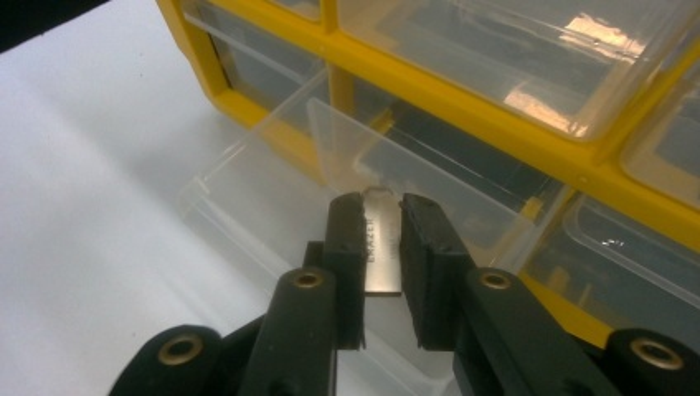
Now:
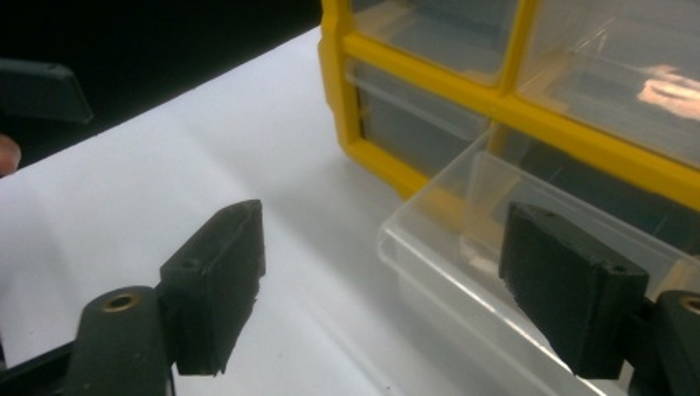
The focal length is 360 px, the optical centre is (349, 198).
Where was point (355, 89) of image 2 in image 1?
[206, 33]
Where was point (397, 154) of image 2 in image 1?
[265, 104]
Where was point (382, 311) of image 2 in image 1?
[246, 275]
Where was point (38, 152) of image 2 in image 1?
out of view
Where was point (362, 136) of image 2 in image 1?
[229, 86]
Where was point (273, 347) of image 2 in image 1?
[126, 326]
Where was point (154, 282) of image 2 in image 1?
out of view
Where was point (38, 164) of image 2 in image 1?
out of view
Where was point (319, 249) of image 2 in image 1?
[183, 216]
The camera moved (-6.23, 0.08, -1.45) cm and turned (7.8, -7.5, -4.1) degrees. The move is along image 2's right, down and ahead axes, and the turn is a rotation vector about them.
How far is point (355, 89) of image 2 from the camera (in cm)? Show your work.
Match in image 1: (206, 33)
Lens distortion: small
Without the rotation = (206, 33) rotated by (-7.8, 7.5, 4.1) degrees = (273, 87)
Disparity in x = 273 - 355 = -82 px
Pixels from centre = 273 - 349 = -76 px
Depth = (focal length * move right - pixels from centre * move ahead) / disparity = (360 * (-6.23) - (-76) * (-1.45)) / (-82) = (-2242.8 - 110.2) / (-82) = -2353 / (-82) = 28.7 cm
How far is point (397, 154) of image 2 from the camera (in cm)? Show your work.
Match in image 1: (265, 104)
Lens distortion: small
Without the rotation = (265, 104) rotated by (-7.8, 7.5, 4.1) degrees = (320, 152)
Disparity in x = 320 - 397 = -77 px
Pixels from centre = 320 - 349 = -29 px
Depth = (focal length * move right - pixels from centre * move ahead) / disparity = (360 * (-6.23) - (-29) * (-1.45)) / (-77) = (-2242.8 - 42.05) / (-77) = -2284.85 / (-77) = 29.7 cm
